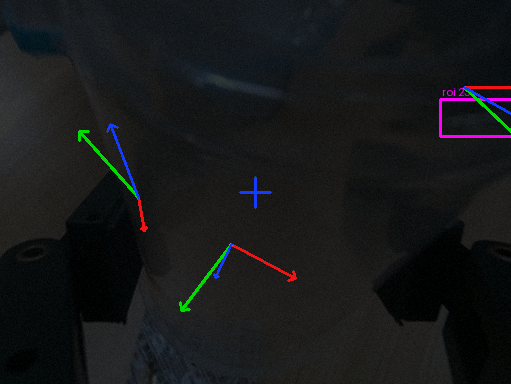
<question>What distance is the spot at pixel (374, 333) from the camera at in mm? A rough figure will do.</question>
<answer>The depth of the spot at pixel (374, 333) is 241mm.</answer>
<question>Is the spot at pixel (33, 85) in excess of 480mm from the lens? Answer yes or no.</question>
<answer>no</answer>
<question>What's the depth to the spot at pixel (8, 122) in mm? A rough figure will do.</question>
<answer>By my estimate, the spot at pixel (8, 122) is 308mm from the camera.</answer>
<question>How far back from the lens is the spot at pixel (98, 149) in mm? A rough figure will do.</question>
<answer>From the lens, the spot at pixel (98, 149) is about 302mm away.</answer>
